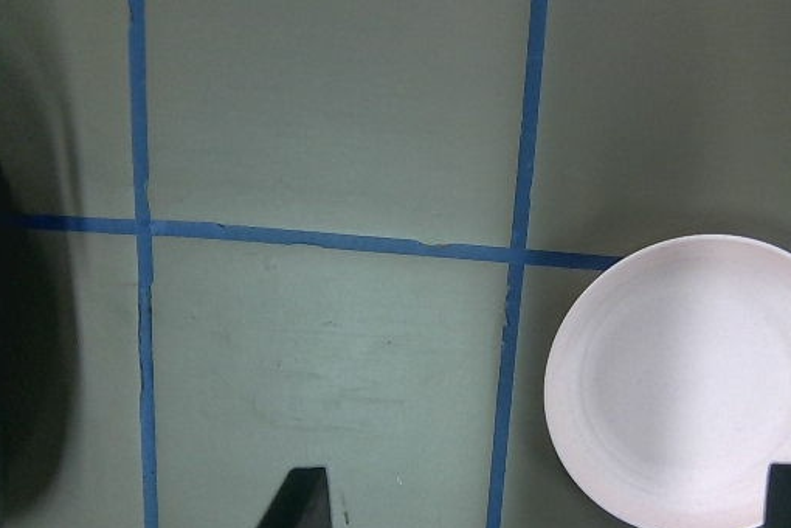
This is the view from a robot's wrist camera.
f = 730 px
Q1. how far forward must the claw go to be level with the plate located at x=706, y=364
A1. 30.9 cm

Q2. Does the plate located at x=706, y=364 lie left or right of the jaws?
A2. right

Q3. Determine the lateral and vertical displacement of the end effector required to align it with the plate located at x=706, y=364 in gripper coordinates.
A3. right 12.0 cm, down 6.2 cm

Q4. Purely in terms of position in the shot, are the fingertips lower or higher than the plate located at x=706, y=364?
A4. lower

